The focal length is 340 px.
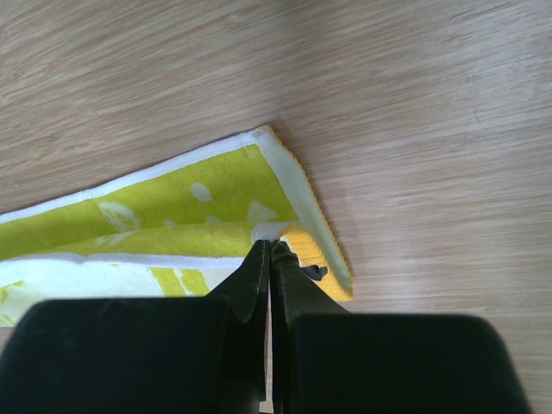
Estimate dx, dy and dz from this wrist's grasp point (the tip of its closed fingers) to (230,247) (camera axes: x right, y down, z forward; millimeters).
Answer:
(-24, 5, 42)

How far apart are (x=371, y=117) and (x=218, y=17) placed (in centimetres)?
8.1

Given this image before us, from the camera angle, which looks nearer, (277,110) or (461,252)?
(277,110)

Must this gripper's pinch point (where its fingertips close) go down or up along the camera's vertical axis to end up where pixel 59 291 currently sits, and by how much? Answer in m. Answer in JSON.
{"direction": "down", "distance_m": 0.055}

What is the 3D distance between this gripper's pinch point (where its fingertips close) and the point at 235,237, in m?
0.046

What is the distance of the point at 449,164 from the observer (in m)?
0.161

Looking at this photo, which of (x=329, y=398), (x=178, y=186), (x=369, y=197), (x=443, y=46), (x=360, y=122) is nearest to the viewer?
(x=329, y=398)

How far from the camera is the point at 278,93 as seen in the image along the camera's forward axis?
16.0 cm

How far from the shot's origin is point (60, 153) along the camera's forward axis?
0.214 meters

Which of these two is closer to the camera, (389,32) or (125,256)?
(389,32)

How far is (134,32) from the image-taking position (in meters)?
0.158

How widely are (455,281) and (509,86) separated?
0.116 metres

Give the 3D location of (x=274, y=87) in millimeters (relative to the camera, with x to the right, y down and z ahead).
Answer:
(-1, -56, 159)

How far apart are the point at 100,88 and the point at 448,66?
0.560 feet

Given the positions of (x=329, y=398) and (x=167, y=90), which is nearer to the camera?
(x=329, y=398)

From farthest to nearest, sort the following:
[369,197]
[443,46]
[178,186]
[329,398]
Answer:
[178,186], [369,197], [443,46], [329,398]

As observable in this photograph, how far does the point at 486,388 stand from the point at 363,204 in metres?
0.159

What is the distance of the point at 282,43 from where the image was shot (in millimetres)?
147

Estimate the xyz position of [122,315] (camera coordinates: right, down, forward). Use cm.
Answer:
(-1.6, 1.1, 3.4)

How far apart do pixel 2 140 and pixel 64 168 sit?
4.4 cm

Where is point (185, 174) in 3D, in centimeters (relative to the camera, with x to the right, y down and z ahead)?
(-5.4, -1.9, 19.9)

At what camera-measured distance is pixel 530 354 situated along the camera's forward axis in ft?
0.736

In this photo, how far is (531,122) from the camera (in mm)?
142

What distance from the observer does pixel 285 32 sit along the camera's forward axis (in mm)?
144

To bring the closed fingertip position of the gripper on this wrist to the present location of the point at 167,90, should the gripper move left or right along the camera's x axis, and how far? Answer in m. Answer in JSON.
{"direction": "left", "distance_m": 0.053}

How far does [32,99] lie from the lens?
195 mm

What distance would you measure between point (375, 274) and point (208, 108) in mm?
141
